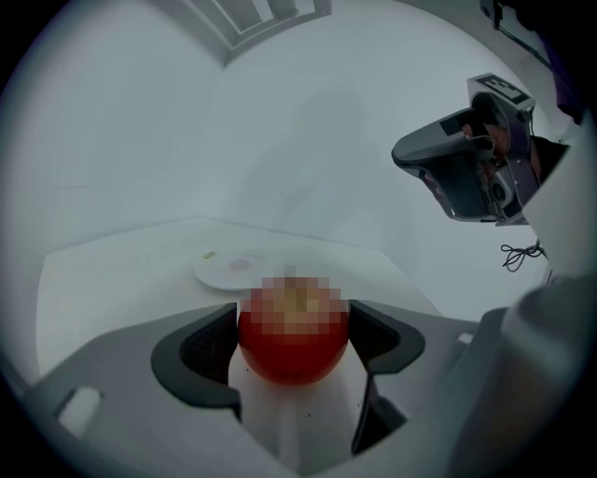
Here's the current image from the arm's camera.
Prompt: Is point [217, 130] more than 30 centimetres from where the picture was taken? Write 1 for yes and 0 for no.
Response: 1

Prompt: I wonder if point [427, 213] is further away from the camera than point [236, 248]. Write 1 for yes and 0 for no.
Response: 1

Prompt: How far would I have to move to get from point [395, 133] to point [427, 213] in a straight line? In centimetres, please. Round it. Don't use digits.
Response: Thirty-two centimetres.

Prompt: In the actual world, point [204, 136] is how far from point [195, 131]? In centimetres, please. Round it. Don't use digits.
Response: Five centimetres.

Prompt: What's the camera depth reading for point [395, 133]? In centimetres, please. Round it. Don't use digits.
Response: Thirty-seven centimetres.

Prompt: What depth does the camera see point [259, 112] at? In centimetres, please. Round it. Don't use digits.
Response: Forty-four centimetres.

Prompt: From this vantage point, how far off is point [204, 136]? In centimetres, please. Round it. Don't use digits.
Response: Fifty centimetres.

